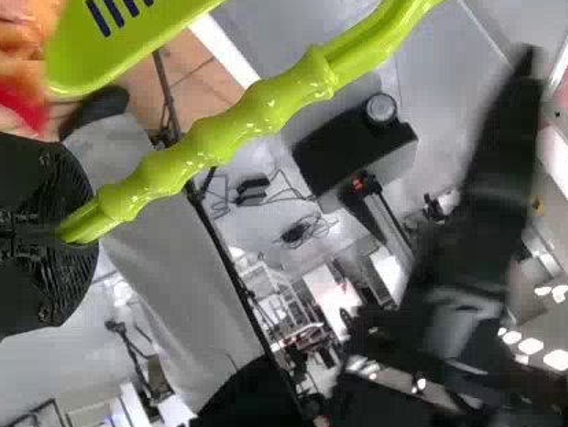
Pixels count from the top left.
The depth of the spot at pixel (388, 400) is 30.1 cm.
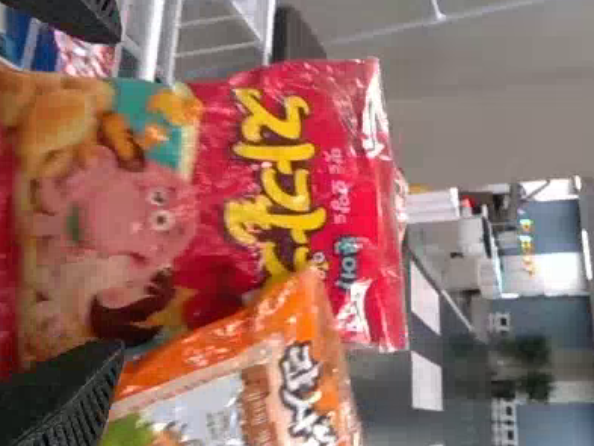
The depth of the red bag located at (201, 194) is 31.4 cm.
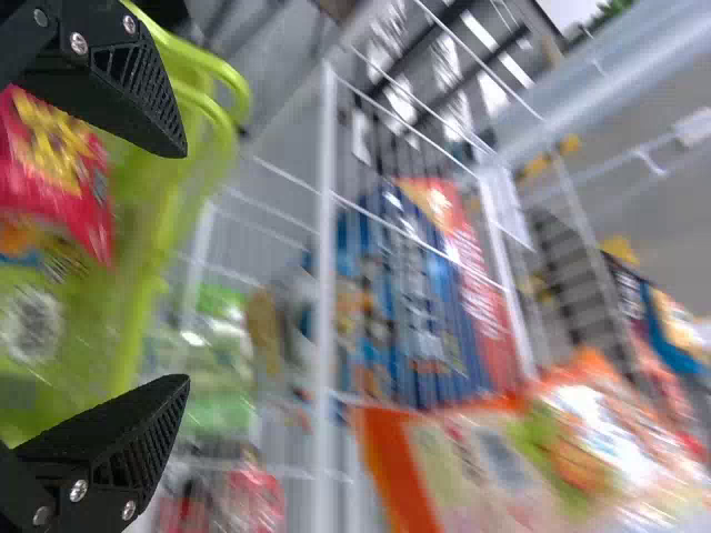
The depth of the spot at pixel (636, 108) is 177.1 cm.
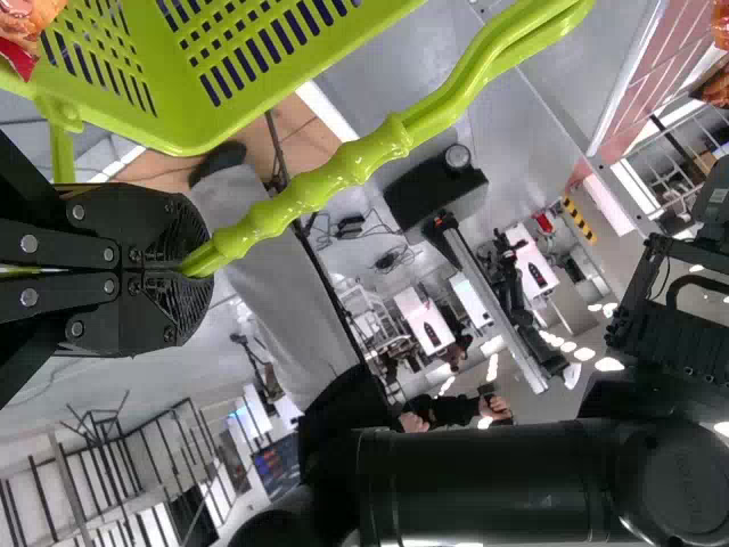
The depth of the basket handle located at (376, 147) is 18.9 cm.
